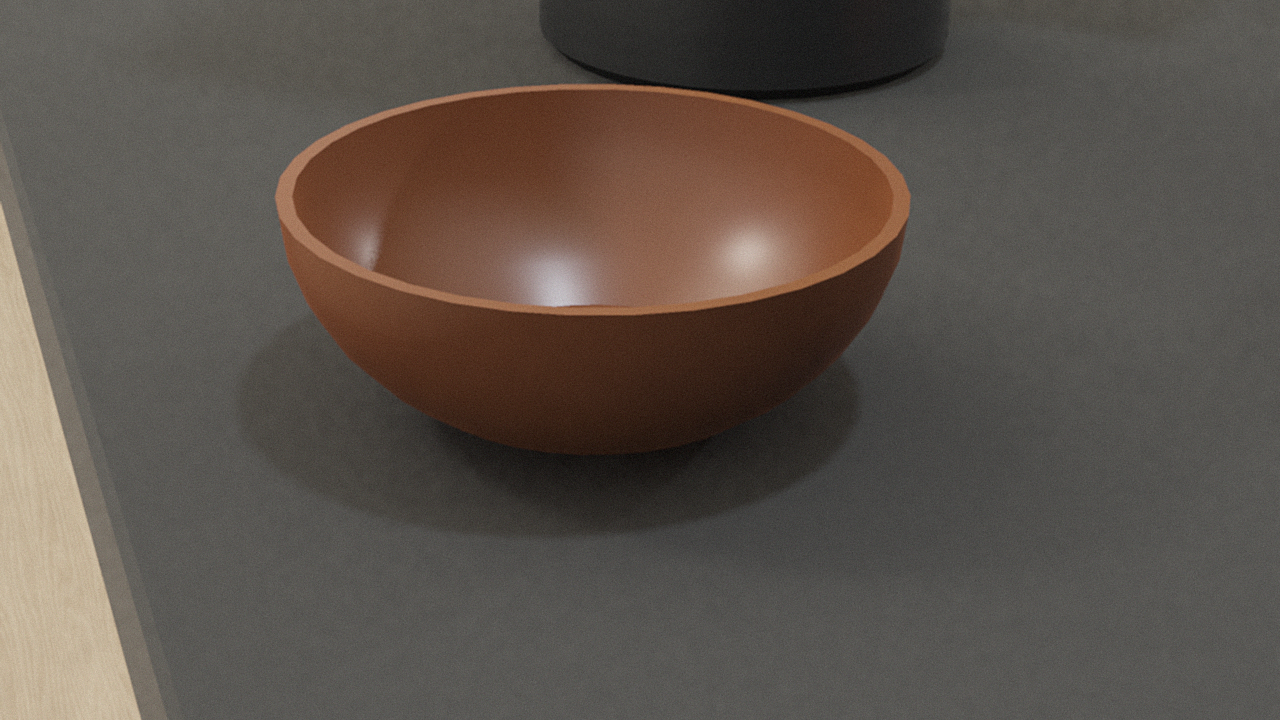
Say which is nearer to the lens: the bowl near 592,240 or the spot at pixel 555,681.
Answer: The spot at pixel 555,681.
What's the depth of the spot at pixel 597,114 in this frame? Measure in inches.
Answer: 19.2 inches.
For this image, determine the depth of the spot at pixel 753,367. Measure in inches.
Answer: 15.8 inches.
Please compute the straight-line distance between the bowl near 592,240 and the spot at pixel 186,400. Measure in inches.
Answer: 3.5 inches.
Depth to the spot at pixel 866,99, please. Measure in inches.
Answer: 24.1 inches.
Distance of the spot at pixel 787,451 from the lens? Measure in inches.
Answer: 17.1 inches.
